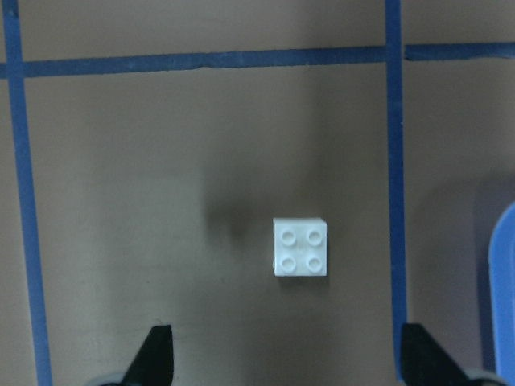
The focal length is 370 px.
The end effector reaches the white block with its fingertips after moving 12 mm right, 26 mm up and 62 mm forward.
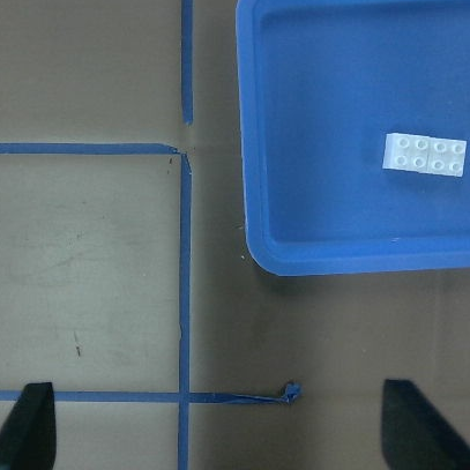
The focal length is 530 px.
The end effector reaches the tray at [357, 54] with its fingertips after moving 151 mm right, 150 mm up and 347 mm forward.
